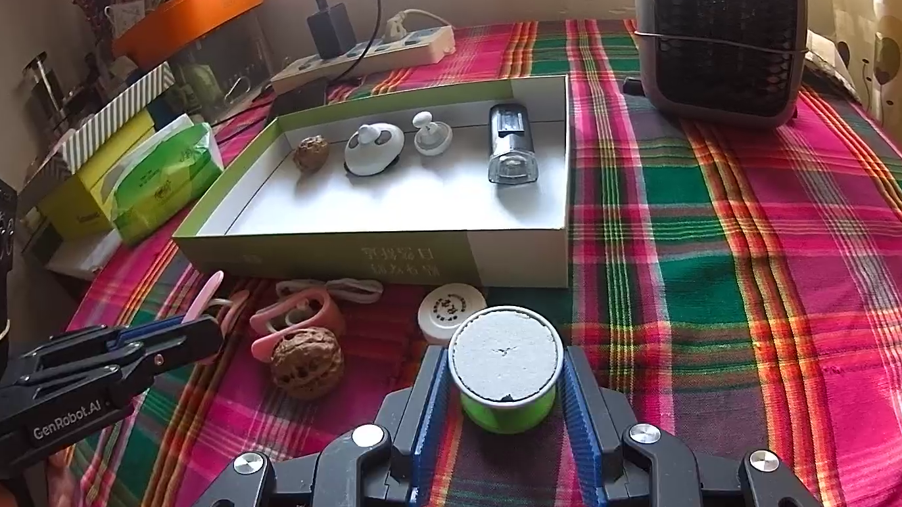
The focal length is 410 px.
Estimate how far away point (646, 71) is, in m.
0.243
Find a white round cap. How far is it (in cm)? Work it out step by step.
Position in the image: (450, 310)
Edge pixels: (422, 334), (472, 285)
Apparent size = √((472 − 422)² + (334 − 285)²) = 70 px
Real size ≈ 2.7 cm
Depth = focal length × real size ÷ apparent size = 410 × 2.7 ÷ 70 = 15.8 cm
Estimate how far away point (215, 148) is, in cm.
31.7
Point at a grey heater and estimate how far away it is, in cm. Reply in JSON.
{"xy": [721, 32], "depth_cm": 19.5}
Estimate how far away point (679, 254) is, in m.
0.174
